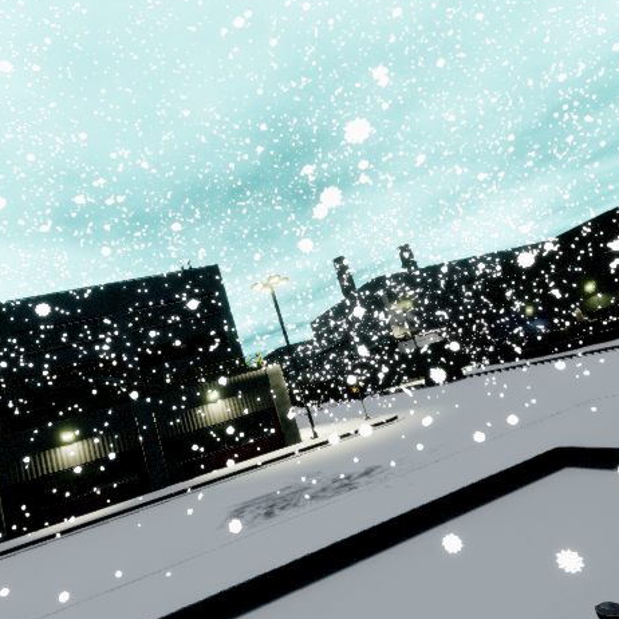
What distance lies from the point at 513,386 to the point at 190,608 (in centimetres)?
2330

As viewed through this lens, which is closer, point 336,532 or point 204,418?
point 336,532

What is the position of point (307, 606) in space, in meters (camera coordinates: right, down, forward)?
(-0.06, 4.77, 6.73)

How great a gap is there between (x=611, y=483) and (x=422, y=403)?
71.8 feet

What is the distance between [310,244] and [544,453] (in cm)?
903

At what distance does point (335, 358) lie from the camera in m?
76.2

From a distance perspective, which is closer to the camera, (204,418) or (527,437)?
(527,437)

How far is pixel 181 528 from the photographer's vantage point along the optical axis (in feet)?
43.4

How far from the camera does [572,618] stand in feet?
16.5

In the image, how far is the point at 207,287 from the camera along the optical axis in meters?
34.8

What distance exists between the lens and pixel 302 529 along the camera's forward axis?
908 cm

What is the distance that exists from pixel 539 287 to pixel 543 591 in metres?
39.9

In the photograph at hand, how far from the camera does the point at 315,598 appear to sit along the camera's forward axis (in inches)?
273

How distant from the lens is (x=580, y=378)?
71.0ft

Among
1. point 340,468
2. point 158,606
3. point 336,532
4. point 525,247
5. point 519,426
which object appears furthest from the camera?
point 525,247

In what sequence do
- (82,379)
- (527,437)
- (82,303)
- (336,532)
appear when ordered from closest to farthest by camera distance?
(336,532), (527,437), (82,379), (82,303)

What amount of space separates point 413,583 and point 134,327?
97.3ft

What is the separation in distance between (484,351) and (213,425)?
49.6 m

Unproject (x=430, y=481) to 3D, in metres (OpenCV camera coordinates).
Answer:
(2.76, 4.03, 10.15)

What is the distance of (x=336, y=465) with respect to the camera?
1663cm

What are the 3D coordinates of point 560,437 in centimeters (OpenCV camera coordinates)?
(606, 317, 1101)

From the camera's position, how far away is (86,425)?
2196 cm
